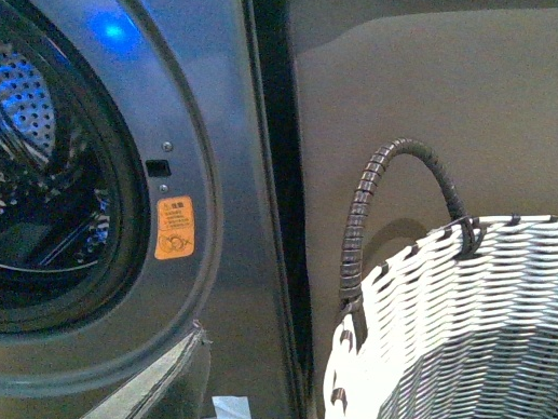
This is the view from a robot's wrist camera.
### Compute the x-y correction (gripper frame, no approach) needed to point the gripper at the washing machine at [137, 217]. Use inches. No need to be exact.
Left: 8 in / down: 4 in.

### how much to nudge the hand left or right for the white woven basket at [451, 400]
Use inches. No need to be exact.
Right: 4 in.

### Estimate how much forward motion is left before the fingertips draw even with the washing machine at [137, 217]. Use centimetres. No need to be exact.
27 cm.

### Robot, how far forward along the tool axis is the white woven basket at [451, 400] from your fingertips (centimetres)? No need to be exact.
23 cm.

